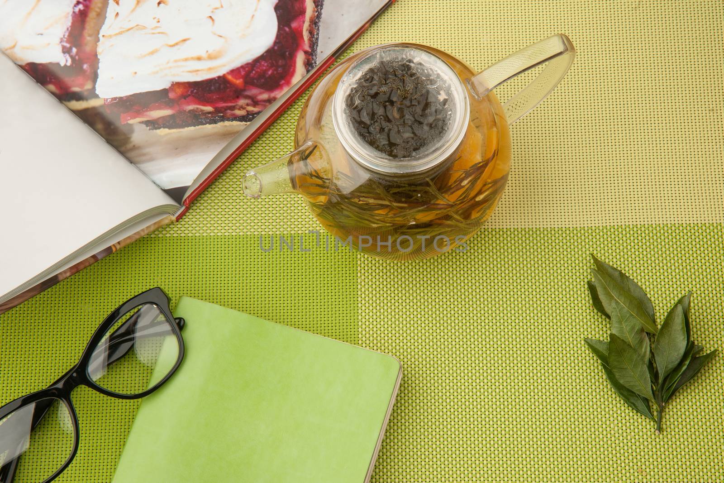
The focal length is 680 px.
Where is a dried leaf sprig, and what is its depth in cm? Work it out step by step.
Location: (642, 343)
Endpoints: (594, 256), (659, 433)
Size in the image = sqrt((659 - 594)^2 + (433 - 256)^2) = 189 px
Actual size ≈ 12.2 cm
Distance from the camera = focal length * actual size / size in the image = 680 * 12.2 / 189 = 43.9 cm
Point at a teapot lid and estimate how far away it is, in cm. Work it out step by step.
Location: (400, 110)
Endpoints: (332, 110), (469, 108)
Size in the image = sqrt((469 - 332)^2 + (110 - 108)^2) = 137 px
Actual size ≈ 6.5 cm
Distance from the camera = focal length * actual size / size in the image = 680 * 6.5 / 137 = 32.3 cm
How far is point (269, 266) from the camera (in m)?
0.477
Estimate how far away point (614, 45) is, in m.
0.480
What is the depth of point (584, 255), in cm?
46.7
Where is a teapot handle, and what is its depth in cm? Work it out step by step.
Location: (522, 64)
Endpoints: (478, 98), (574, 48)
Size in the image = sqrt((574 - 478)^2 + (98 - 48)^2) = 108 px
Actual size ≈ 5.6 cm
Distance from the camera = focal length * actual size / size in the image = 680 * 5.6 / 108 = 35.3 cm
